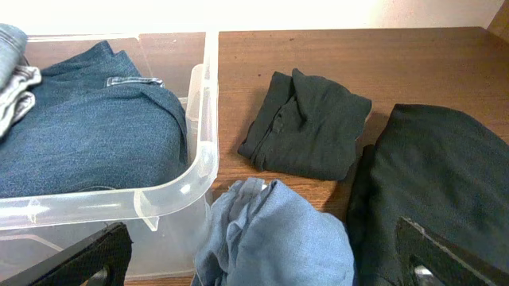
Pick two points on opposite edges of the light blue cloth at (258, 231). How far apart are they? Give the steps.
Actual size ≈ 10.2 cm
Opposite edges: (209, 231), (345, 231)
Size in the image = 345 - 209 = 136 px
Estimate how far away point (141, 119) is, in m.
0.241
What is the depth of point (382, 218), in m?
0.207
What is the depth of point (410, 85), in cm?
41.8
